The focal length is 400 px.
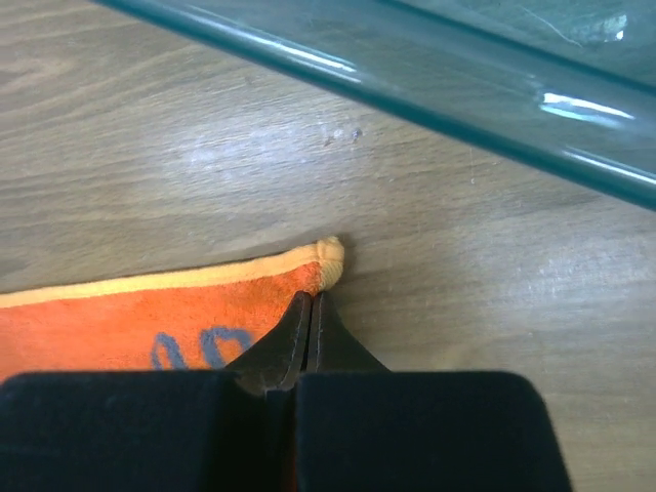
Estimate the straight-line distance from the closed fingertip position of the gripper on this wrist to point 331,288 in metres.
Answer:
0.012

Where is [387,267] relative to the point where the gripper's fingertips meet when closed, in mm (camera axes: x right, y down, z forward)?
(28, -13, 2)

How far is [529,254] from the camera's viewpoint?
0.139m

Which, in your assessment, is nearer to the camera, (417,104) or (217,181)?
(417,104)

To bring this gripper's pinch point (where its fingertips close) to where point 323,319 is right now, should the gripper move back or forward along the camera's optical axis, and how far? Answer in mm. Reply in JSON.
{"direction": "back", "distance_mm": 36}

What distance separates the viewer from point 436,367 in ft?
0.517

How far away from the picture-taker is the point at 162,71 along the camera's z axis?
0.496 feet

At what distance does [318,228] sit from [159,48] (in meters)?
0.090

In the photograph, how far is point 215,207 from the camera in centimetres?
16.1

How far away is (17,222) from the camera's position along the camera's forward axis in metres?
0.185

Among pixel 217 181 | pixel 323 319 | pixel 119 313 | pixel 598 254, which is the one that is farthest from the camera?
pixel 119 313

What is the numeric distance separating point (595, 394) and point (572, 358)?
1.7 cm

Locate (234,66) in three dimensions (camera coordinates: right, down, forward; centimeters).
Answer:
(-3.5, -6.6, 14.5)

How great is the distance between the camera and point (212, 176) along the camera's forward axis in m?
0.158

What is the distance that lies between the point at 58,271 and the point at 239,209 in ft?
0.325

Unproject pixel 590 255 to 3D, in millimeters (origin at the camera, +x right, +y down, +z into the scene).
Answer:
(88, 3, 135)

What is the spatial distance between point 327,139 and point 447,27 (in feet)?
0.172

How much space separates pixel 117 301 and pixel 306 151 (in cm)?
11.0

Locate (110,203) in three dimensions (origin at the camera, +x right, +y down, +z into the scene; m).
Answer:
(-0.095, -0.019, 0.171)

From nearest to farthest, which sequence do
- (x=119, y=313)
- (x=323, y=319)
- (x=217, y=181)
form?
1. (x=323, y=319)
2. (x=217, y=181)
3. (x=119, y=313)

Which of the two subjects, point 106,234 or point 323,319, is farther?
point 106,234

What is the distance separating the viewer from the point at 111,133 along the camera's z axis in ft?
0.533

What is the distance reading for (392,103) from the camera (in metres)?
0.136

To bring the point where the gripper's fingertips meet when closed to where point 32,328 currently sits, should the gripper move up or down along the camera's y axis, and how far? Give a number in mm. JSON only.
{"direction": "down", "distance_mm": 20}

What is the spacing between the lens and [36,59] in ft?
0.529

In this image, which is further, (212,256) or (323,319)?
(212,256)
